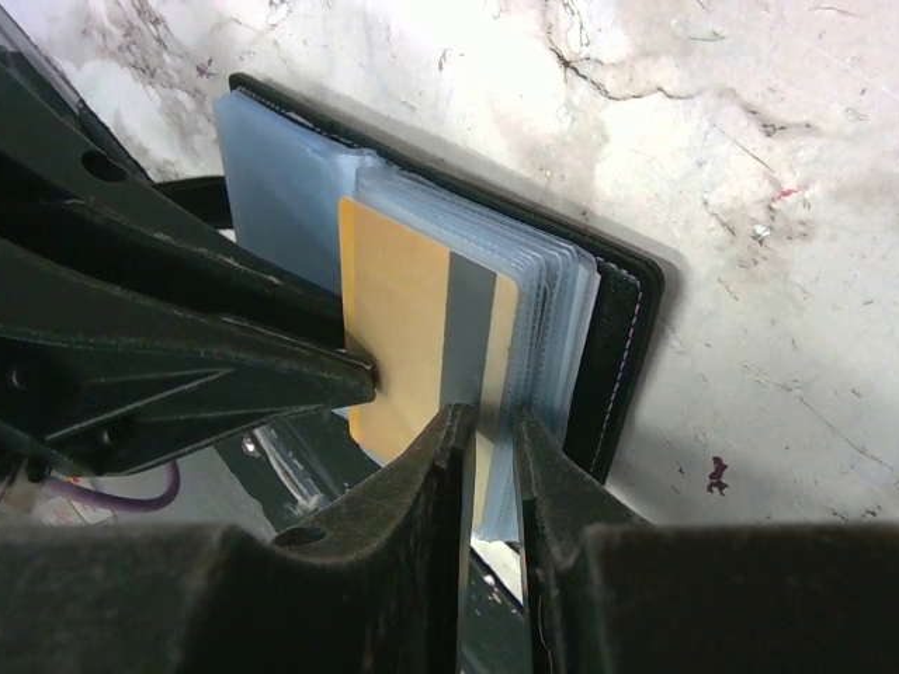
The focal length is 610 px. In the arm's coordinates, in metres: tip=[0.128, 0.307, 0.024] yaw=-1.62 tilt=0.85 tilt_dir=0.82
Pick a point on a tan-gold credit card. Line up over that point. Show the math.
Tan-gold credit card: at (430, 302)
Going straight down, the gripper lands at: (493, 417)
Error right in the image ≈ -0.014 m
Error up in the image ≈ 0.027 m
Image right, in the arm's axes = (cos(yaw), sin(yaw)) = (cos(-1.62), sin(-1.62)) = (-0.049, -0.999)
Image up, in the arm's axes = (-sin(yaw), cos(yaw)) = (0.999, -0.049)
Move = error right × image right + error up × image up = -0.014 × (-0.049, -0.999) + 0.027 × (0.999, -0.049) = (0.028, 0.013) m
Goal = tip + move = (0.128, 0.307) + (0.028, 0.013) = (0.156, 0.320) m
Distance to move = √(0.028² + 0.013²) = 0.031 m
Lined up before moving (within 0.02 m)? 0.031 ≥ 0.02, so no
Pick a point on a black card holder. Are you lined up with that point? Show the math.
Black card holder: at (632, 277)
Going straight down, the gripper lands at: (493, 417)
Error right in the image ≈ 0.032 m
Error up in the image ≈ 0.039 m
Image right, in the arm's axes = (cos(yaw), sin(yaw)) = (cos(-1.62), sin(-1.62)) = (-0.049, -0.999)
Image up, in the arm's axes = (-sin(yaw), cos(yaw)) = (0.999, -0.049)
Move = error right × image right + error up × image up = 0.032 × (-0.049, -0.999) + 0.039 × (0.999, -0.049) = (0.037, -0.034) m
Goal = tip + move = (0.128, 0.307) + (0.037, -0.034) = (0.165, 0.273) m
Distance to move = √(0.037² + (-0.034)²) = 0.050 m
Lined up (within 0.02 m)? 0.050 ≥ 0.02, so no
